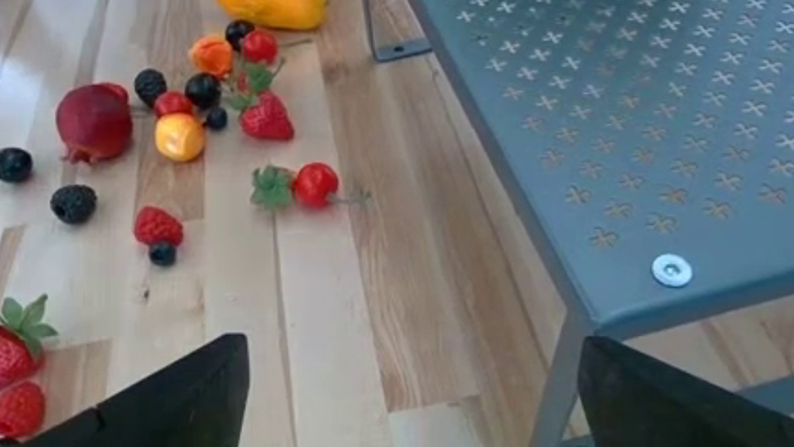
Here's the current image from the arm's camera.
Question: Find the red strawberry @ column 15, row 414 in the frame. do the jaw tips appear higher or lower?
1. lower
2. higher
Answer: 2. higher

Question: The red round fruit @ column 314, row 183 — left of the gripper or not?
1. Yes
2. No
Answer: 1. Yes

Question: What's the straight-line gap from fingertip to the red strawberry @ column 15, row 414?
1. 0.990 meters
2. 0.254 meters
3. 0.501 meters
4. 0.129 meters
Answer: 2. 0.254 meters

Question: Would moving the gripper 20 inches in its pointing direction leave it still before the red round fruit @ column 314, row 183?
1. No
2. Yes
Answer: 1. No

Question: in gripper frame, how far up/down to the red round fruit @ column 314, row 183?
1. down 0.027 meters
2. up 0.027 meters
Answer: 1. down 0.027 meters

